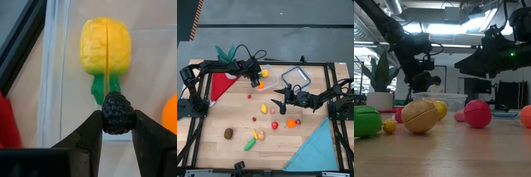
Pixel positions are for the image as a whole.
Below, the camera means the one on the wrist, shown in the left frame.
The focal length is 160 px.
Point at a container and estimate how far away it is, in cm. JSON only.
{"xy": [55, 74], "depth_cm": 17.8}
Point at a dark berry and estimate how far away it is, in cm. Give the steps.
Position in the image: (117, 114)
Edge pixels: (116, 91), (120, 134)
Size in pixels = √((120 - 116)² + (134 - 91)²) = 43 px
Actual size ≈ 2.7 cm
Distance from the camera = focal length · actual size / size in pixels = 160 · 2.7 / 43 = 10.0 cm
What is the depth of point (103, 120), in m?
0.10
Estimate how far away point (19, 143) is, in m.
0.17
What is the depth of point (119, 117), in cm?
9.5
